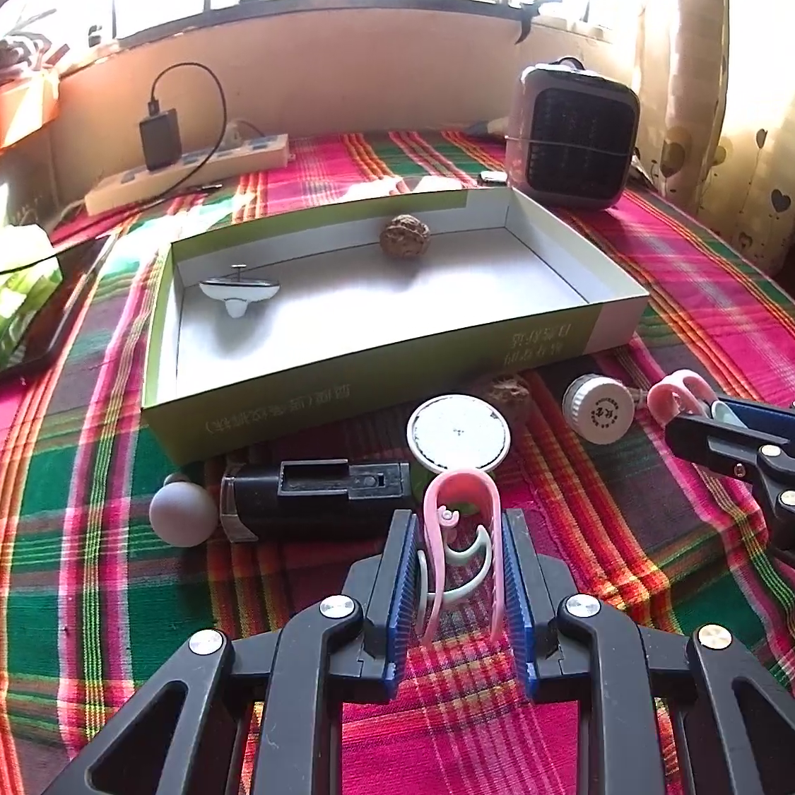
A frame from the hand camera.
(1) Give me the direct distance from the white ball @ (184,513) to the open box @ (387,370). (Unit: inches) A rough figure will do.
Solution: 4 in
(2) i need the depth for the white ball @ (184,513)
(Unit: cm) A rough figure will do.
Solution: 12 cm
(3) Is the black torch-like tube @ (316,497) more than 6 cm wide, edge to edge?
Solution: nope
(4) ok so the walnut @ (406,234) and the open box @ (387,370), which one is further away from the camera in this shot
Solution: the walnut
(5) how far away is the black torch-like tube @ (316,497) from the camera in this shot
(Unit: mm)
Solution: 131 mm
